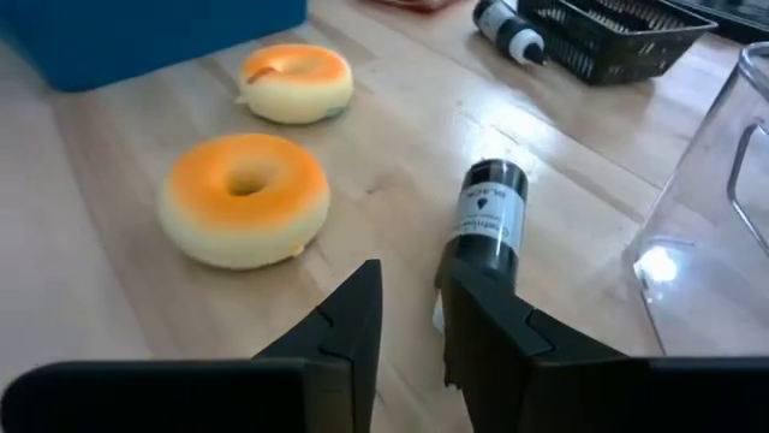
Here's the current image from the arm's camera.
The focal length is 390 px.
Is the width of the orange donut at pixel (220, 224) too great for fingers that open to 5 cm? Format: JSON
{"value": true}

in the photo, does the orange donut have to go down or up to get to the black basket at pixel (618, 41)? Format: JSON
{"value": "up"}

In camera depth, does carrying the black basket at pixel (618, 41) to the orange donut take it farther from the lens or closer to the lens? Format: JSON
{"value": "closer"}

in this photo, which way does the black basket at pixel (618, 41) have to slide to end up at the orange donut: right or left? Format: JSON
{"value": "left"}

